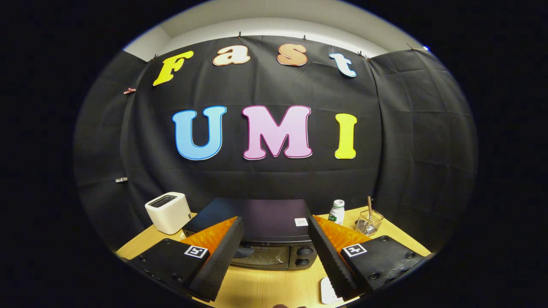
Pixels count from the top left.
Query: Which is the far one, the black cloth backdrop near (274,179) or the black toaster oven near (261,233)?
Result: The black cloth backdrop.
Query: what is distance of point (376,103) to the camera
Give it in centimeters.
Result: 75.7cm.
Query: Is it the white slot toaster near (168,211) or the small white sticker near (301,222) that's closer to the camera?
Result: The small white sticker.
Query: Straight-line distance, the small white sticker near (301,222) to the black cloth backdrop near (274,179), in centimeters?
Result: 42.6cm.
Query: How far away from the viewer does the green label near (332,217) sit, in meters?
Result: 0.420m.
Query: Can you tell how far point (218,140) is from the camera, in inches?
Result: 26.4in.
